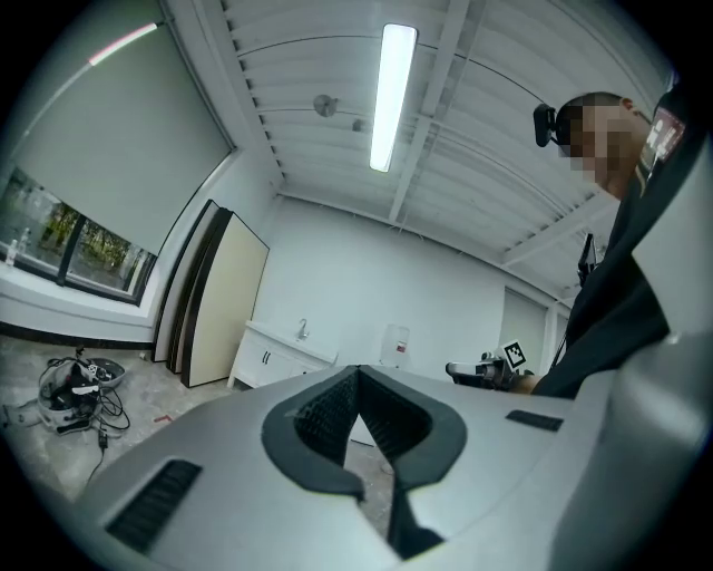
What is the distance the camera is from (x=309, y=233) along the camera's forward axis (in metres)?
2.471

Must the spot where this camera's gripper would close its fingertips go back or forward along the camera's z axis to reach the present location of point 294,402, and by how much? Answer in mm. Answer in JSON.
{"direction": "back", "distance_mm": 42}

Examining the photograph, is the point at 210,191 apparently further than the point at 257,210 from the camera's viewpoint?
No

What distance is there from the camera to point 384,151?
121.4 centimetres

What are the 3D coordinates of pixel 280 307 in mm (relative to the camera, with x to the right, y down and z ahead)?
(-1046, 310, 2176)

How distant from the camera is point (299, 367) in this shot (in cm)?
155.8

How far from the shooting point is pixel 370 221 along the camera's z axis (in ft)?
8.365

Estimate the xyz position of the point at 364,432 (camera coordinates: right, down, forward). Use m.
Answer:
(0.083, 1.525, 1.410)

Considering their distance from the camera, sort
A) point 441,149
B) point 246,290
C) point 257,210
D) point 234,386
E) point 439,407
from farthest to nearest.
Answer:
1. point 257,210
2. point 246,290
3. point 234,386
4. point 441,149
5. point 439,407

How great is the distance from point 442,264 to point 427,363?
56.85 inches

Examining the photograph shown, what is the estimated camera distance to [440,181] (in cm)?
163.6

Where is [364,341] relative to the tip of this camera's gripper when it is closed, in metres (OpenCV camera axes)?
(0.096, 0.682, 1.983)

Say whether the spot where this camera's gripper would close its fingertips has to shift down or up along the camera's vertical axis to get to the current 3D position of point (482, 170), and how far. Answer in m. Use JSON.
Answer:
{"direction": "up", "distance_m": 1.217}

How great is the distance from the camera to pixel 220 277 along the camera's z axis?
4.819 feet

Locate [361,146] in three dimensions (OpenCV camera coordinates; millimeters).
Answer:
(53, -1542, 1573)

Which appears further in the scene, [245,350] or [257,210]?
[257,210]

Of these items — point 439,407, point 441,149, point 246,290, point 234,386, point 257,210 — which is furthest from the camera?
point 257,210

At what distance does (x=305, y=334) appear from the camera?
2.094 meters

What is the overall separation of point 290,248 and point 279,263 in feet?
0.945

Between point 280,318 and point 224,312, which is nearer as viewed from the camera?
point 224,312

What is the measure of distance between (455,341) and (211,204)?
3.507m

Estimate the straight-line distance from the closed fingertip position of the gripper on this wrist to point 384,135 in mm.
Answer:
1577

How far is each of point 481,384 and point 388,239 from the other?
7.749 ft

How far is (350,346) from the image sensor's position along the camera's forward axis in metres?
2.074

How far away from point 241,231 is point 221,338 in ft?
4.074

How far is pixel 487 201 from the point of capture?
1.583 metres

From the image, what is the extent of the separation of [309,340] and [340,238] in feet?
4.989
